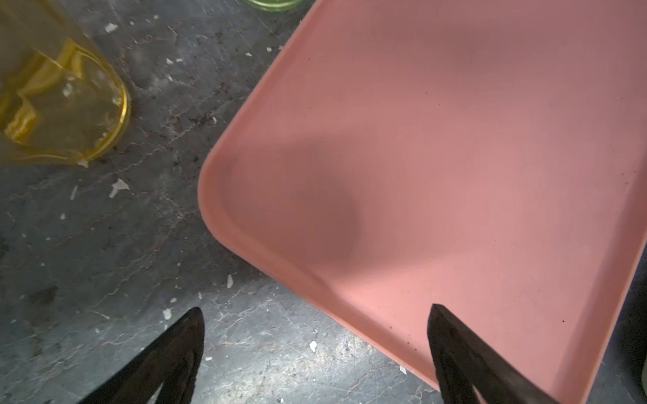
From the camera, how far is the point at (448, 174) in mm? approximately 168 mm
Does the gap between the lens and the point at (550, 9) exceed 100 mm? Reply YES or NO. YES
the depth at the point at (491, 201) in mm? approximately 173 mm
Any idea how far the point at (526, 173) is from the point at (448, 174) in mm? approximately 62 mm
What distance is there between the point at (484, 353) and the point at (127, 29) in mm? approximately 222 mm
Find the distance between the point at (526, 173) and the camera. Measure in mm. approximately 178 mm
How far is the point at (92, 266) from me, looking through this camera in mm? approximately 130 mm
So how far away from us is the point at (127, 29) in this picture in mm? approximately 137 mm
